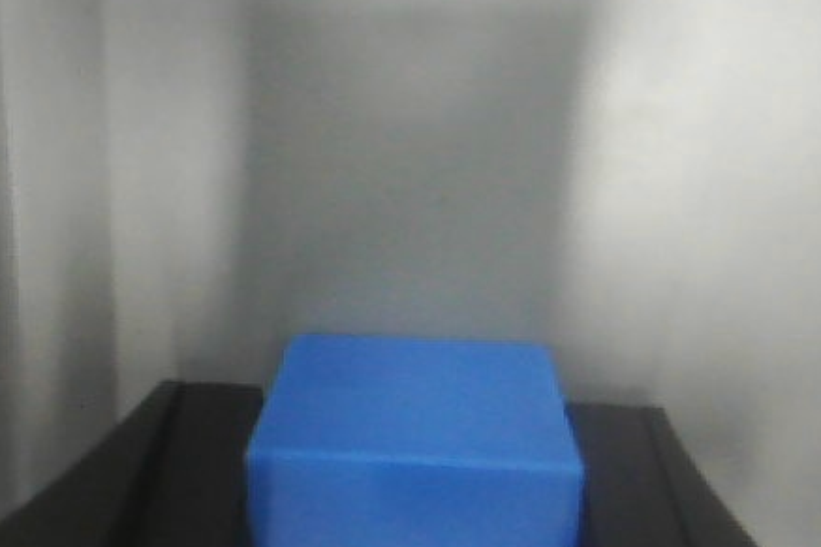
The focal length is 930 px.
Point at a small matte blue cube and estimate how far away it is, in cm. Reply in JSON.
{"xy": [418, 468], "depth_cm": 9.6}
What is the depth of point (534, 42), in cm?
12.0
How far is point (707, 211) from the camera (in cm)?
12.1
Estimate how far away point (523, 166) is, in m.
0.125
